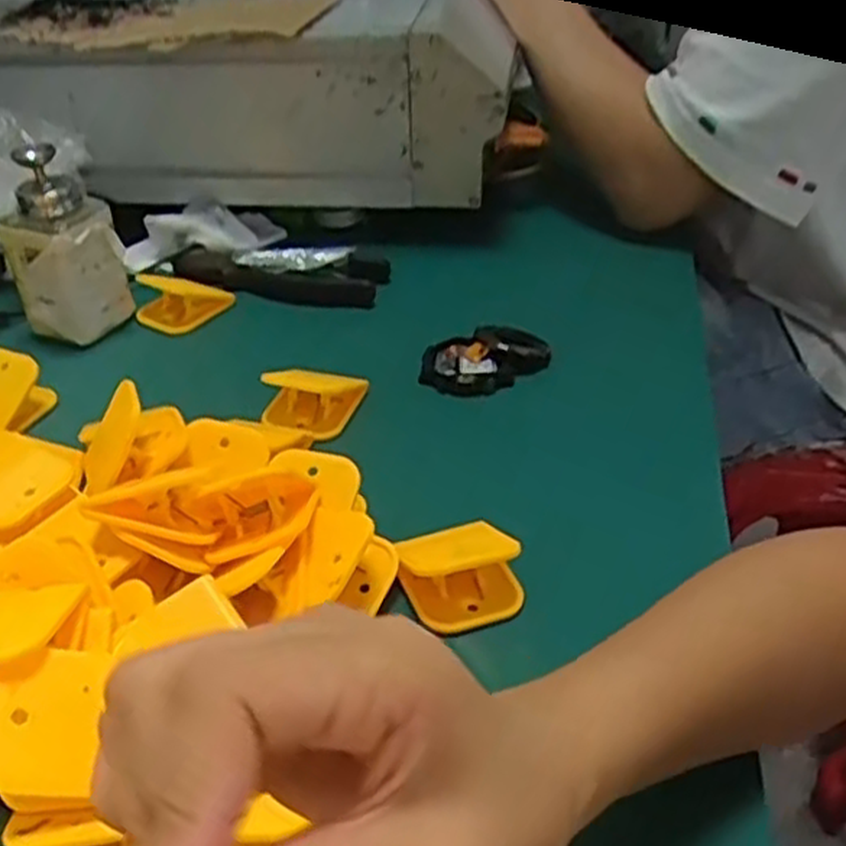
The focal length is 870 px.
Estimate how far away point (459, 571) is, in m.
0.36
